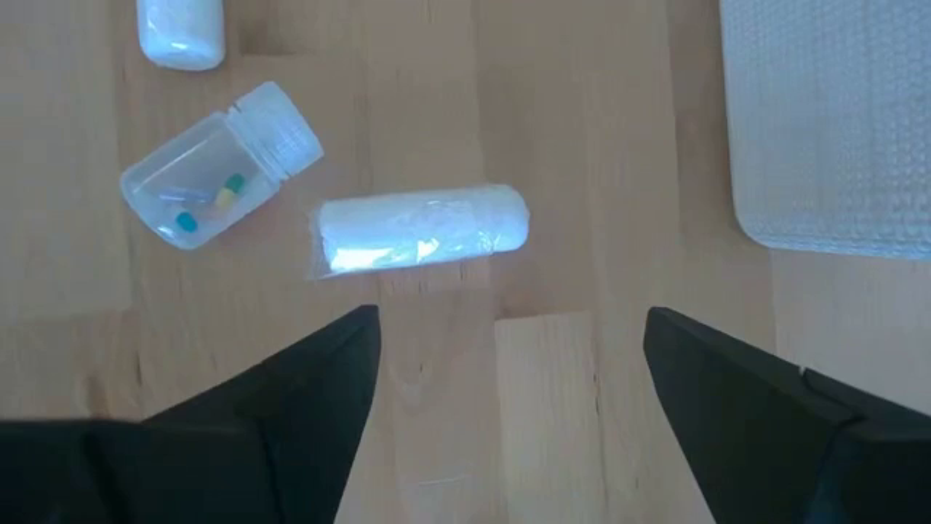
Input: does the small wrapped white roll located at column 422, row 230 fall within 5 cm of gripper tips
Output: no
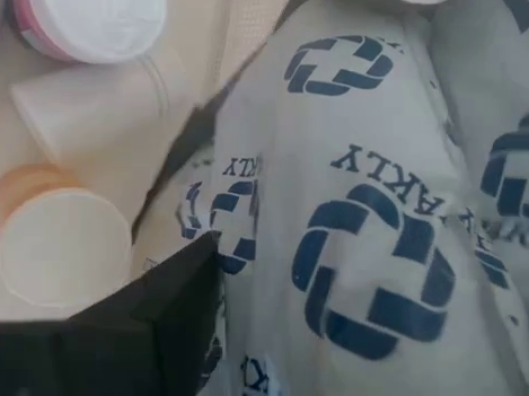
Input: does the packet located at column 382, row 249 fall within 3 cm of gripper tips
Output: no
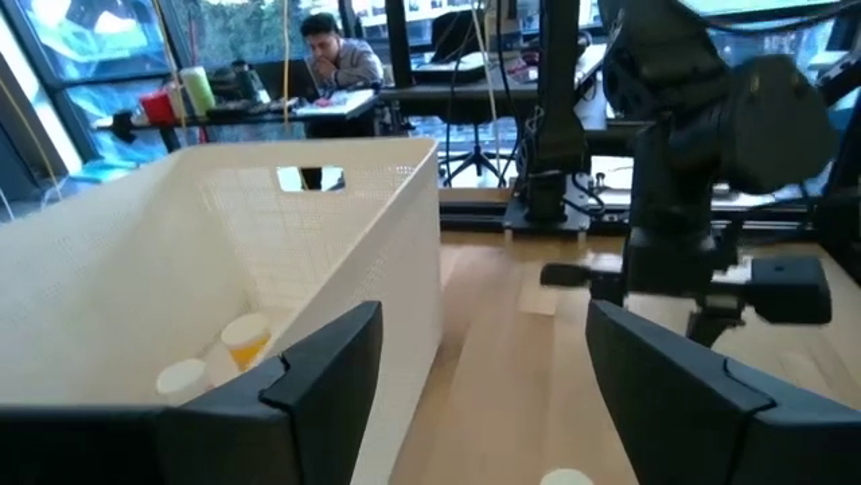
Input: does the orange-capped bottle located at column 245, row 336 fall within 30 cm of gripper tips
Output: no
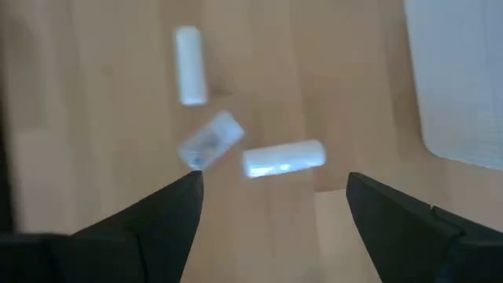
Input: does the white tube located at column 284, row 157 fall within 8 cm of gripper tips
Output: no
